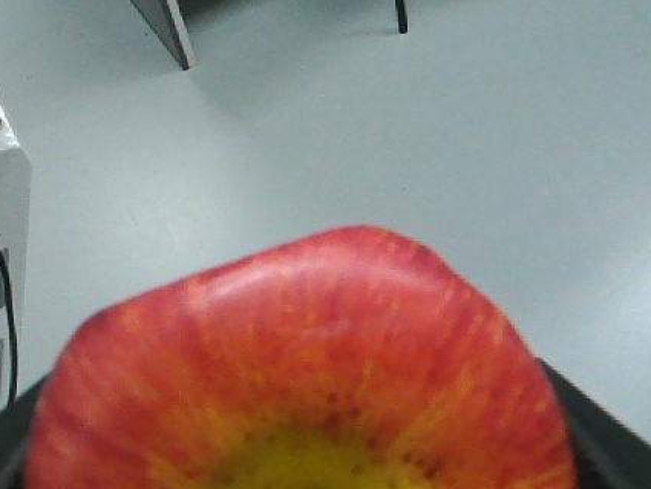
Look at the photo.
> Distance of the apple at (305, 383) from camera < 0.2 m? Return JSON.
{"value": true}
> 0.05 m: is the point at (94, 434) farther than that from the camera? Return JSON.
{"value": true}
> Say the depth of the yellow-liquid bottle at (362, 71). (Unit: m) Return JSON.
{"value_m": null}
